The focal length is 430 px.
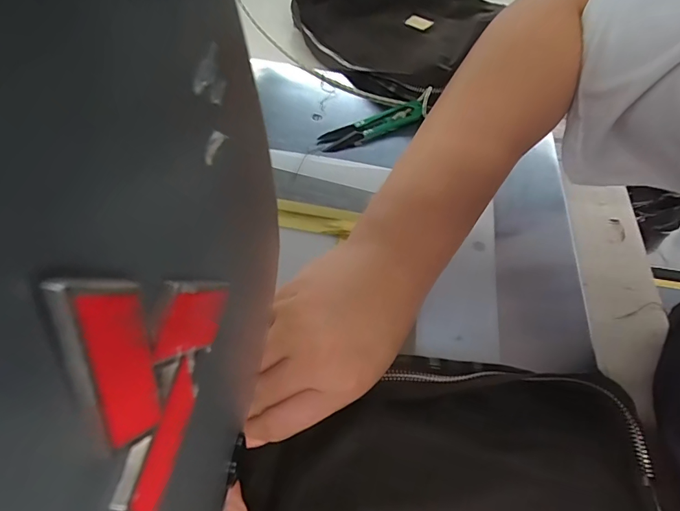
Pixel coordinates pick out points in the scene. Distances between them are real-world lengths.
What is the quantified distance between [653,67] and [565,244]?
0.632ft

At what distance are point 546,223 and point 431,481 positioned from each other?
0.927 feet

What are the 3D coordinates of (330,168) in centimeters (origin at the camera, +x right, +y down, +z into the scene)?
(-0.8, -7.3, 36.0)

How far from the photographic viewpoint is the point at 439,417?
0.253 meters

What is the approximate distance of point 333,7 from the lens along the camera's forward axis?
476 millimetres

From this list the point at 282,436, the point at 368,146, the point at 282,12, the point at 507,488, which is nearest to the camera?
the point at 282,436

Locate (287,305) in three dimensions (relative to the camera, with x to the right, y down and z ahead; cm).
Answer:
(-2.6, 2.5, 21.7)

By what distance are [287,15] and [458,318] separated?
411 millimetres

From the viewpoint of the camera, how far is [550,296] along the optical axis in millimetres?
411

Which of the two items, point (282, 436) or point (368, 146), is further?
point (368, 146)

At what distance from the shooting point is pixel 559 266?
1.319ft

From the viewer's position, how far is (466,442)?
249mm

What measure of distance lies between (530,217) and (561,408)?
215 mm

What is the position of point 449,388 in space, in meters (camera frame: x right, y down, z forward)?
(0.066, 0.080, 0.259)

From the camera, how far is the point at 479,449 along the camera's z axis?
0.813 feet

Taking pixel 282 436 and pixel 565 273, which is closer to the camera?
pixel 282 436

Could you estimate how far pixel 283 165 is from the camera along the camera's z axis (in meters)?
0.360

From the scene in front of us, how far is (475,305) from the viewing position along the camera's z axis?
0.991 feet

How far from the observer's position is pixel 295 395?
0.690 feet

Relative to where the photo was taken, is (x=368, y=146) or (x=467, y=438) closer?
(x=467, y=438)

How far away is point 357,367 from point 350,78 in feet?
1.068

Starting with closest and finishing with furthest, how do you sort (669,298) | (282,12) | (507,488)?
(507,488) < (282,12) < (669,298)

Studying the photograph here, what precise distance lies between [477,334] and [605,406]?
8.3cm
